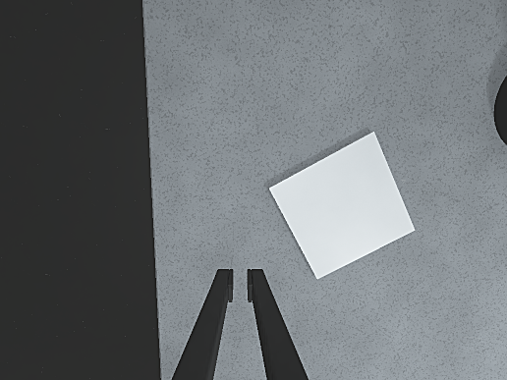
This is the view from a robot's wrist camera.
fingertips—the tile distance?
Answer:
12.0 centimeters
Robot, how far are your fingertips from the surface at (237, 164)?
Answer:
9.8 centimeters
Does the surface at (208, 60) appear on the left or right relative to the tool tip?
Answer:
left
